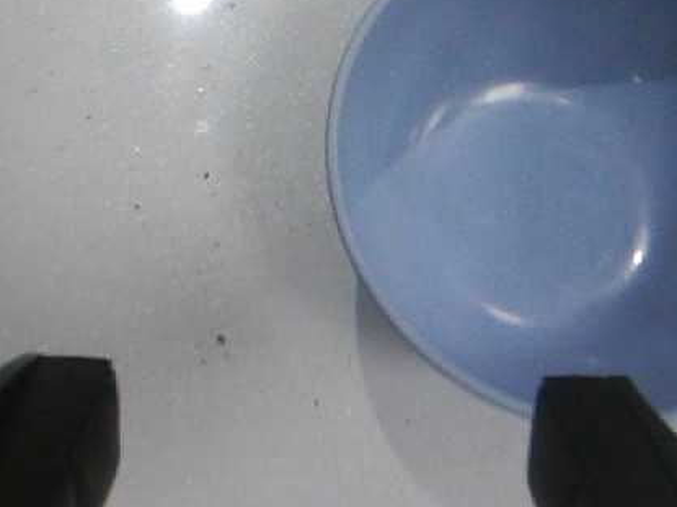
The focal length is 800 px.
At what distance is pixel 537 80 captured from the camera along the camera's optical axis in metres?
0.26

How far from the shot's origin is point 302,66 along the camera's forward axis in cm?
26.8

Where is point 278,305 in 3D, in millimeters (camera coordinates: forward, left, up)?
(251, 19, -16)

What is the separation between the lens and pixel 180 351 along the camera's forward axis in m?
0.25

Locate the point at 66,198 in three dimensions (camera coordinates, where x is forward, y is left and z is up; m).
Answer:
(0.255, 0.087, 0.018)

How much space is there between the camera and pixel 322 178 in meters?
0.26

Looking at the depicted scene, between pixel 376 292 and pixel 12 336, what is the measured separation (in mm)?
121

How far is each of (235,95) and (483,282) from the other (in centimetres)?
10.2

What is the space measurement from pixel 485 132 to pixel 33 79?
14.9 centimetres

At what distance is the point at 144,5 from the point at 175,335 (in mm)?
112

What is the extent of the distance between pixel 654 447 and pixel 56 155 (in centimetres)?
21.5

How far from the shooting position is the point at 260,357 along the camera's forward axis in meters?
0.25

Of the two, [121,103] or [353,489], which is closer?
[353,489]

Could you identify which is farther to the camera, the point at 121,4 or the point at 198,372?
the point at 121,4

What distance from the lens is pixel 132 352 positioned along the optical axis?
0.25 m

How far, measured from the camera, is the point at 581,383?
10.7cm

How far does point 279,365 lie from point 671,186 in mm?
134

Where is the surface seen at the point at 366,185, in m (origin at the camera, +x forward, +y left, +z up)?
(0.238, -0.008, 0.020)

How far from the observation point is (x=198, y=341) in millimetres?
248

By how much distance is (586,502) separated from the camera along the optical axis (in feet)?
0.29

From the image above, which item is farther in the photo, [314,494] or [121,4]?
[121,4]
